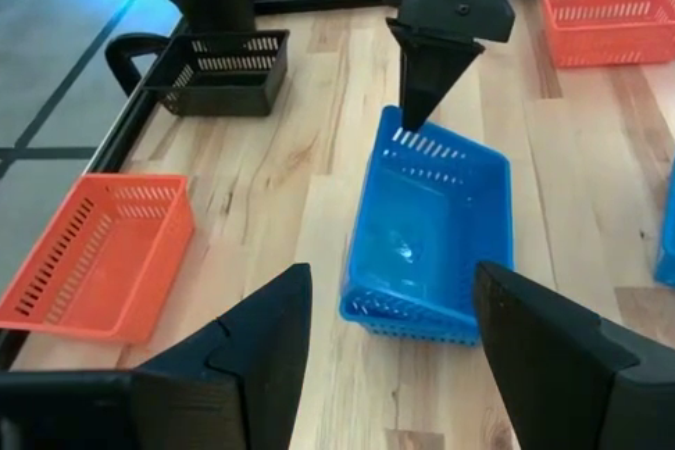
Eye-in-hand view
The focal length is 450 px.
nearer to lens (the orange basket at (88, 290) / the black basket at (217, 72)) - the orange basket
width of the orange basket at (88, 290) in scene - 11.8 cm
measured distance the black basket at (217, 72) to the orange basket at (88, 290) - 32.1 cm
